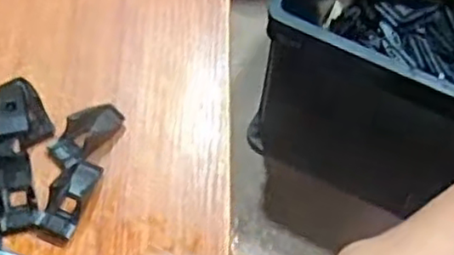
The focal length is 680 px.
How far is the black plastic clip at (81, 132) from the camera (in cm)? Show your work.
Opposite edges: (51, 158), (116, 108)
Physical size ≈ 4.3 cm
Apparent size = √((116 − 51)² + (158 − 108)²) = 82 px
Depth = focal length × physical size / apparent size = 680 × 4.3 / 82 = 35.7 cm
